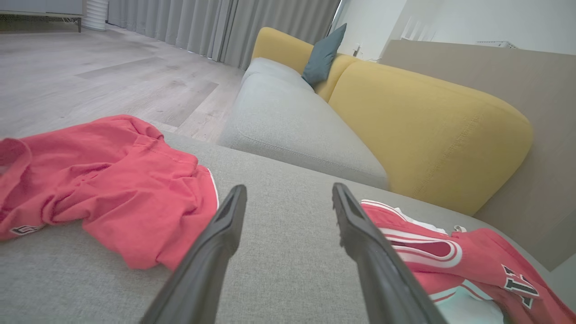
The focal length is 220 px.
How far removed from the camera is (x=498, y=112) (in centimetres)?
58.6

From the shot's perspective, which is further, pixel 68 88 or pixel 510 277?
pixel 68 88

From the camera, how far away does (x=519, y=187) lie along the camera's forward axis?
0.677 metres

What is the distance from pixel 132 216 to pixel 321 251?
203 millimetres

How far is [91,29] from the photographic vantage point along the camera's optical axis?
2.338 meters

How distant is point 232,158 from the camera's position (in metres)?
0.403

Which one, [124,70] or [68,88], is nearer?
[68,88]

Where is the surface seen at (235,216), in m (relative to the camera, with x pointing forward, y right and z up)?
(0.086, -0.021, -0.017)

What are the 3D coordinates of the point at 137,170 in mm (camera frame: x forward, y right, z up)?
(230, -160, 2)

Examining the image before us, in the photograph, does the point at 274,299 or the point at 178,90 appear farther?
the point at 178,90

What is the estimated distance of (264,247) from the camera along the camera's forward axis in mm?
247

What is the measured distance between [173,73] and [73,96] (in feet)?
3.475

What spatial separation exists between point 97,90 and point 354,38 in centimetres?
227.8

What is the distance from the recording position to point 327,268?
252 mm

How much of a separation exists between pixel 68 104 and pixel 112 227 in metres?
1.283

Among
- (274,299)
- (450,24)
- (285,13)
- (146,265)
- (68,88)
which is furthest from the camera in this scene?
(285,13)

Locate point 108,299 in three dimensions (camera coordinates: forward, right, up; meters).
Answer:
(0.161, -0.137, -0.098)

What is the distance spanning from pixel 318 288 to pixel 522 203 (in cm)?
82.9

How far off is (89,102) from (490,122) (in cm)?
166.7

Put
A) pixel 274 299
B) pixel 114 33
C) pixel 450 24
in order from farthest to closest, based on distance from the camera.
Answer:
1. pixel 114 33
2. pixel 450 24
3. pixel 274 299

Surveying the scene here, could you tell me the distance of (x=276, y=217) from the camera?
294 mm

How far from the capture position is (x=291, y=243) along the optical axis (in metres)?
0.265

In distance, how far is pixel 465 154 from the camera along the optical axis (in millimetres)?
620
